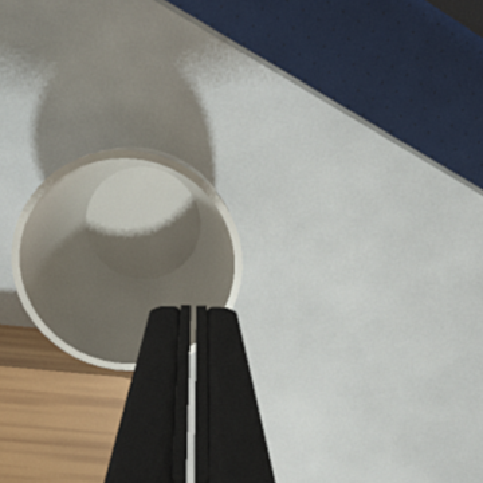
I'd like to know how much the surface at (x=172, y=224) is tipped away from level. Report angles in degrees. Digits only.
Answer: 0
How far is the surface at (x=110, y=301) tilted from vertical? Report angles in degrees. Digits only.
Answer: 12
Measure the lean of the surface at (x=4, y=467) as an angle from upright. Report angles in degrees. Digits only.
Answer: 90
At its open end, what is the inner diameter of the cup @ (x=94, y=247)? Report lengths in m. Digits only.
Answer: 0.06
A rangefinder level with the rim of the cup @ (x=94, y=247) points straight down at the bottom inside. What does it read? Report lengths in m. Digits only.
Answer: 0.05
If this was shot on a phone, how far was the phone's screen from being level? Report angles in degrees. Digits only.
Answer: 16
